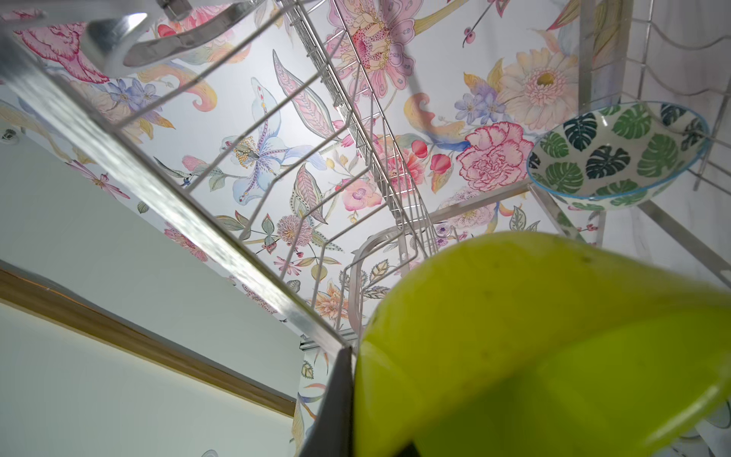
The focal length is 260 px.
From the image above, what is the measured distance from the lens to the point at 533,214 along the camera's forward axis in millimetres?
563

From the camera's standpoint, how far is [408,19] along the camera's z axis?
35.8cm

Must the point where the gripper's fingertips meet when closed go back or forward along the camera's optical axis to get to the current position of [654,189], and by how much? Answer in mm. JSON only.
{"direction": "forward", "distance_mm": 111}

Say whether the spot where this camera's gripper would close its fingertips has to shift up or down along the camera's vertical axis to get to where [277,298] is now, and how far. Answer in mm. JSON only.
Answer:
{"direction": "up", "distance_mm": 18}

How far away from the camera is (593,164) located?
0.935 ft

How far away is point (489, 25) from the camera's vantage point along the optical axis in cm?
35.7

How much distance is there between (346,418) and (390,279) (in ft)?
2.290

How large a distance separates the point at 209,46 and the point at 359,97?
0.239 meters

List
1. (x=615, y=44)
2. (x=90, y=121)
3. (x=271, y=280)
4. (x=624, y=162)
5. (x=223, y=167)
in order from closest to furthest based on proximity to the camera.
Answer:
(x=90, y=121)
(x=271, y=280)
(x=624, y=162)
(x=615, y=44)
(x=223, y=167)

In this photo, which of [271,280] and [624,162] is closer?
[271,280]

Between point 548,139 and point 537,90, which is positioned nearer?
point 548,139

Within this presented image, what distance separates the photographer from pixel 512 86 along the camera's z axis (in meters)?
0.402

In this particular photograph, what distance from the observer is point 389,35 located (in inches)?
14.61

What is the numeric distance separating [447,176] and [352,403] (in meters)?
0.500

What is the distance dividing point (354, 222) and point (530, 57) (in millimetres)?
420

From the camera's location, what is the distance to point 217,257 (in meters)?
0.093

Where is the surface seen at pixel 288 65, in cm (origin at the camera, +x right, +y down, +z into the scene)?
(-10.5, -22.1, 40.0)

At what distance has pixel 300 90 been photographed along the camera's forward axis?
0.414 meters

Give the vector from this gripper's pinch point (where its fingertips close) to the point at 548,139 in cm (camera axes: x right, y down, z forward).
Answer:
(22.5, -13.5, 20.2)

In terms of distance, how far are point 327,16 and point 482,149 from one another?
331 mm

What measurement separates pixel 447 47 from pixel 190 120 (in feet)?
1.481

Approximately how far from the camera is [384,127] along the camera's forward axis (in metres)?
0.458

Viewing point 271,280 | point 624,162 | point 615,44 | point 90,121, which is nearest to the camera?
point 90,121

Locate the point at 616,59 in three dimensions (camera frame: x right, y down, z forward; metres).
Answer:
(0.366, -0.207, 0.358)

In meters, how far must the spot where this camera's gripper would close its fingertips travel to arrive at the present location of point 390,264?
0.614

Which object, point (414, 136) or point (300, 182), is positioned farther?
point (300, 182)

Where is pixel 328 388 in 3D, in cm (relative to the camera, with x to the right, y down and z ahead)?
(-0.8, 4.5, 7.2)
